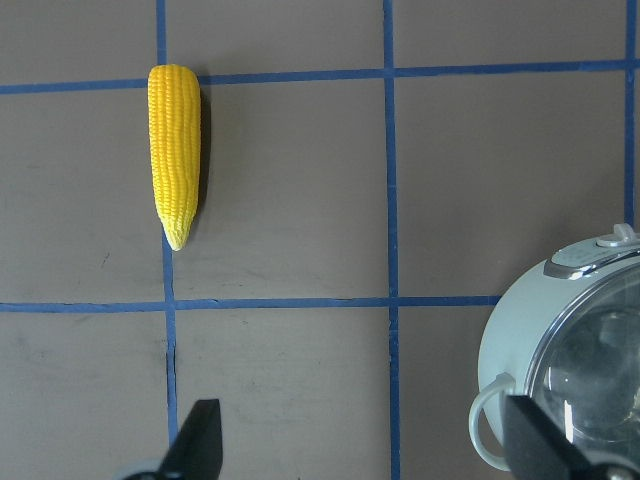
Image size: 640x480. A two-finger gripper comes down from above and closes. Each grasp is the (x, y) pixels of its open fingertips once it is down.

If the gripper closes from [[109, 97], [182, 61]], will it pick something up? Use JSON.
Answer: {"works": false, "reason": "slips"}

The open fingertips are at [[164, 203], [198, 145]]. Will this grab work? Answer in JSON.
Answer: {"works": false, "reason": "too_narrow"}

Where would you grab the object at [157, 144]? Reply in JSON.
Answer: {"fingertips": [[150, 161], [211, 160]]}

